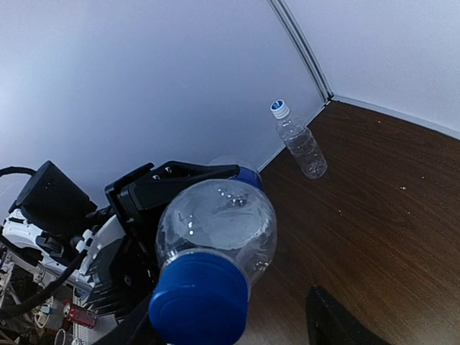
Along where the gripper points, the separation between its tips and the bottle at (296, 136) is 39.0 cm.
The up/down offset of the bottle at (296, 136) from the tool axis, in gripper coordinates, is 3.6 cm down.
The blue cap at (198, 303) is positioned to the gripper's left.
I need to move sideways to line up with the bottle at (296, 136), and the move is 12.0 cm right.
